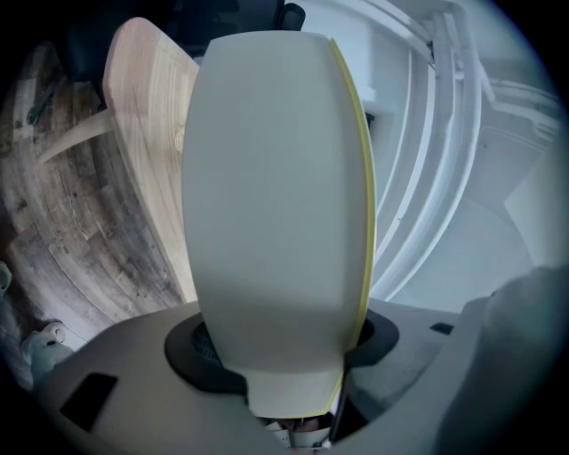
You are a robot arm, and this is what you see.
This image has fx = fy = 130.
Prompt: Using depth, how far is pixel (x=372, y=288) from pixel (x=385, y=210)?
Response: about 79.7 cm

Prompt: How far apart are pixel (x=384, y=200) and pixel (x=386, y=204) in real space, point to point?
Response: about 5.2 cm

Prompt: Pixel (x=385, y=210) vs pixel (x=269, y=205): is the first one nearer the camera?
Response: no

Prompt: Please tell me the depth of pixel (x=386, y=204) as seen from the camera.
Response: about 105.7 cm

Prompt: At what distance from the camera does pixel (x=384, y=200) appear?
Response: about 104.1 cm

Prompt: Depth of pixel (x=388, y=266) from the viewer?
Response: about 100.2 cm

